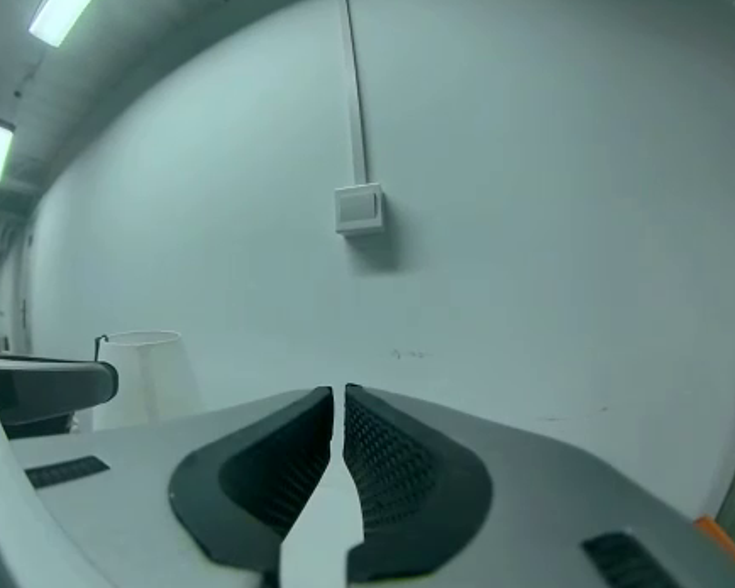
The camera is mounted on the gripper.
- lens-to-surface at (271, 22) distance (centimeters): 55
- closer one (the surface at (210, 238), the surface at (398, 104)): surface at (398, 104)
- depth order the surface at (232, 124) vs the surface at (424, 261) - farther: surface at (232, 124)
- the surface at (265, 160) camera range (centimeters): 54
- true distance the surface at (524, 51) to the surface at (424, 261) (centimeters): 55
- line length the surface at (210, 238) to the surface at (271, 22) (centimeters): 79
- the surface at (524, 51) range from camera (centimeters): 39
- Distance (the surface at (265, 160), the surface at (232, 124)) (centimeters): 20
